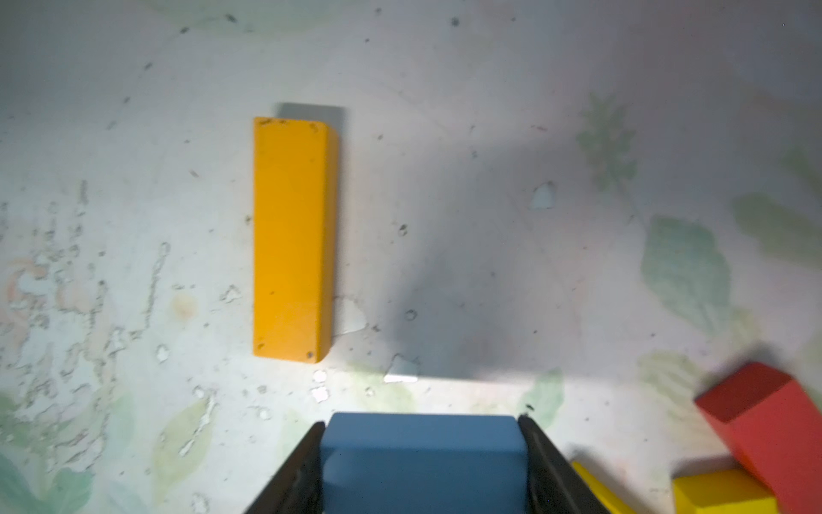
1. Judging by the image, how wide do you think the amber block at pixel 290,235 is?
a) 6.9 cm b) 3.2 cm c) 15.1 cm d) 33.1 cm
b)
